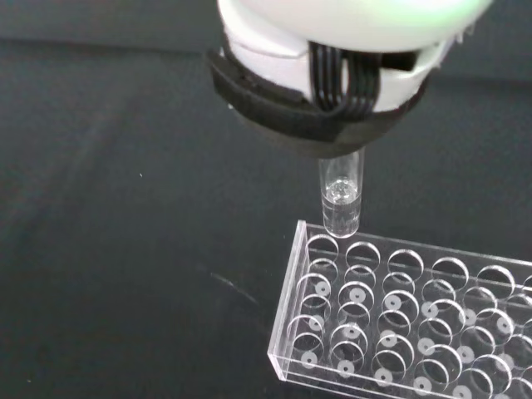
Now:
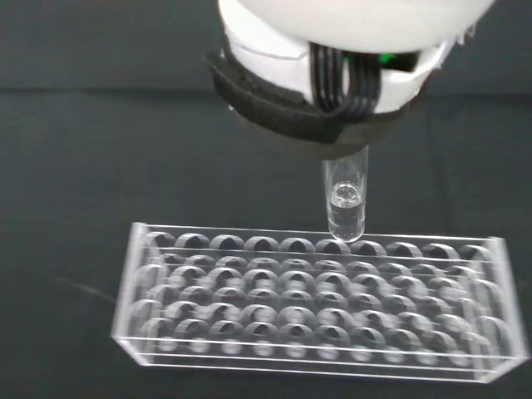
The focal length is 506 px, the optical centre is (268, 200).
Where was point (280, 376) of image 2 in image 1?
out of view
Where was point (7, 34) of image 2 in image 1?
out of view
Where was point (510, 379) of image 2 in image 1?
out of view
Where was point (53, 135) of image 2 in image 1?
[201, 106]
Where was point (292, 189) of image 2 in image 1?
[468, 199]
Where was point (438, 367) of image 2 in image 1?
out of view
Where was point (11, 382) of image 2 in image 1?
[139, 372]
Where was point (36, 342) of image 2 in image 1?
[168, 331]
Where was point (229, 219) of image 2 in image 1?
[389, 225]
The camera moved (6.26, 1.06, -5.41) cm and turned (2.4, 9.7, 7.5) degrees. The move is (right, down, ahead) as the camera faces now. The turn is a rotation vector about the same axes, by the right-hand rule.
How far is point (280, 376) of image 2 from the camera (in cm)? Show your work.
In image 1: out of view, so can't triangulate
Depth: about 37.7 cm
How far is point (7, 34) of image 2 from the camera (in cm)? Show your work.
In image 1: out of view, so can't triangulate
Depth: about 56.4 cm
